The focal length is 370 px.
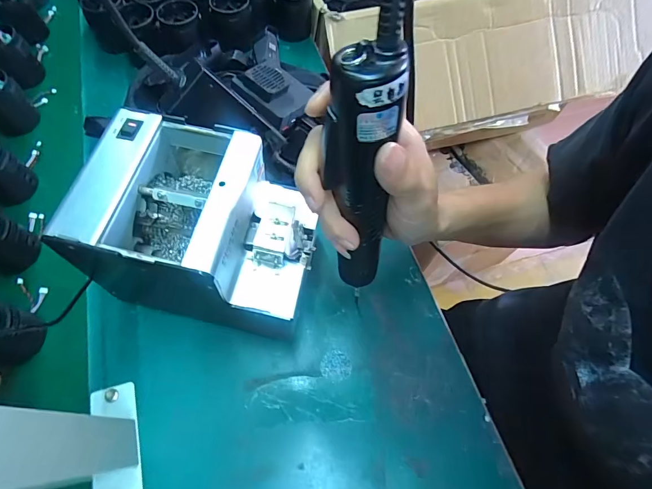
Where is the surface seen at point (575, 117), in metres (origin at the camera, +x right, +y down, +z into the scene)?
(0.556, -0.288, 0.895)

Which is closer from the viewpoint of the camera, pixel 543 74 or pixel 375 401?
pixel 375 401

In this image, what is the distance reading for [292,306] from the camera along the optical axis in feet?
1.013

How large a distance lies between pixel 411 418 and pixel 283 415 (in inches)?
4.56

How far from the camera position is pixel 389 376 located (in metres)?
0.363

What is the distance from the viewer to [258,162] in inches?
12.05

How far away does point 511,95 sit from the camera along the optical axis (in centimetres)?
67.1

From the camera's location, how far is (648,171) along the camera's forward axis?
0.792 ft

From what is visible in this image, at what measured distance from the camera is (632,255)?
9.95 inches

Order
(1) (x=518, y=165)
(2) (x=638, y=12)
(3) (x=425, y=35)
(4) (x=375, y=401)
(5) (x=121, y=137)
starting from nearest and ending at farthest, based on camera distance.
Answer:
(5) (x=121, y=137) < (4) (x=375, y=401) < (3) (x=425, y=35) < (2) (x=638, y=12) < (1) (x=518, y=165)

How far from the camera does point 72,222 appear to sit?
24.6 centimetres

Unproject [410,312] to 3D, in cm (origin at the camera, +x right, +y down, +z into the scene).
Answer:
(8.3, 6.9, 39.4)

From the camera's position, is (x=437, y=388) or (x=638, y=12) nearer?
(x=437, y=388)

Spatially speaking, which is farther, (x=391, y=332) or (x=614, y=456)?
(x=391, y=332)

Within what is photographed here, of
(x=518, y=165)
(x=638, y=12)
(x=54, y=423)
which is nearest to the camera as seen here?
(x=54, y=423)

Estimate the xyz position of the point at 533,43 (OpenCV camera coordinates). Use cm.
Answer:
(32.6, -32.1, 62.3)

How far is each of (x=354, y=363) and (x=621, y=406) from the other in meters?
0.195

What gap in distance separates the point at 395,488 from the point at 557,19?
69.3 centimetres

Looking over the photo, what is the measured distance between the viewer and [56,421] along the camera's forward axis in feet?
0.669

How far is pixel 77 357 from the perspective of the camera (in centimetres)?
40.7

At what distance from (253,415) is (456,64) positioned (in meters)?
0.585

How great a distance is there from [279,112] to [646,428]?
38.6 cm

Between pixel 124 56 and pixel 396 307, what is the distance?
0.516 metres
